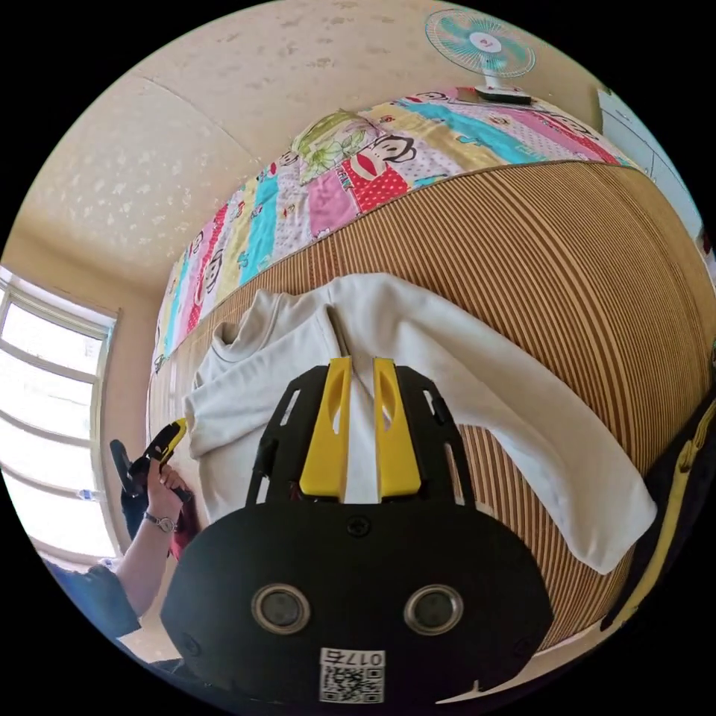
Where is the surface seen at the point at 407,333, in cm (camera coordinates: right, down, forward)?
(7.4, -4.3, 28.1)

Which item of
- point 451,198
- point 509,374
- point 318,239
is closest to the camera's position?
point 509,374

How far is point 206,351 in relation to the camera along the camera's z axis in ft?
2.01

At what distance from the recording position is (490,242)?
0.28m

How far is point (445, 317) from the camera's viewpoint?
0.879ft

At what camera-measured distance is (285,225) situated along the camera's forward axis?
586 mm

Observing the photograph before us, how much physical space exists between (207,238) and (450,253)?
4.647 feet

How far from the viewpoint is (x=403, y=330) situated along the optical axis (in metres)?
0.29

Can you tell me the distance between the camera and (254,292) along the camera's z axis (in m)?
0.54

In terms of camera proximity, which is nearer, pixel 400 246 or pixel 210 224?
pixel 400 246

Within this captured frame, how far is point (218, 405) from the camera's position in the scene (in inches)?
17.07

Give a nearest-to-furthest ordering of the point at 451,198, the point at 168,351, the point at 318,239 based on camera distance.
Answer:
the point at 451,198
the point at 318,239
the point at 168,351

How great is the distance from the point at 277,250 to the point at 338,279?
358mm

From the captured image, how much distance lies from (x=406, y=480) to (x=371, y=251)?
422mm

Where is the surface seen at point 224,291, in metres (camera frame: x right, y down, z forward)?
(-0.471, -0.267, 0.651)

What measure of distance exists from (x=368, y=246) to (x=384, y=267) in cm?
7.4

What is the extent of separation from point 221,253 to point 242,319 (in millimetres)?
593

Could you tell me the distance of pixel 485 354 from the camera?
9.44 inches

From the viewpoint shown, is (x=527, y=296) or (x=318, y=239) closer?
(x=527, y=296)

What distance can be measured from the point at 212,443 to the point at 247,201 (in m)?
1.14

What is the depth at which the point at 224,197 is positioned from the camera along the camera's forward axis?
38.47 inches

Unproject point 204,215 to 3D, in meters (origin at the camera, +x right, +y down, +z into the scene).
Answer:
(-1.072, -1.068, 1.049)

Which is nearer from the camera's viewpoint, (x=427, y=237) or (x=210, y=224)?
(x=427, y=237)
